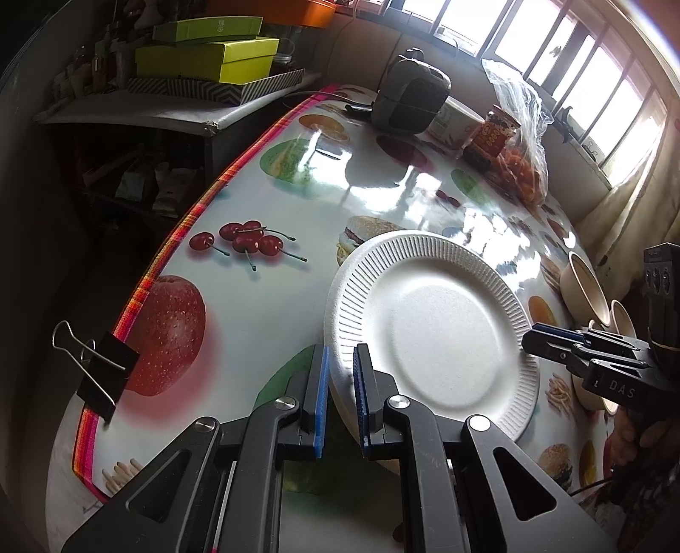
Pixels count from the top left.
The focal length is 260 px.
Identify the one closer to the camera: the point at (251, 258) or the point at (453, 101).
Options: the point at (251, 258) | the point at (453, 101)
the point at (251, 258)
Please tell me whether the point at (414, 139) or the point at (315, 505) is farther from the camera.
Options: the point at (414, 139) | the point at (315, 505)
the point at (414, 139)
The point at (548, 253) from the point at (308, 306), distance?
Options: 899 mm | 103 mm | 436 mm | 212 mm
436 mm
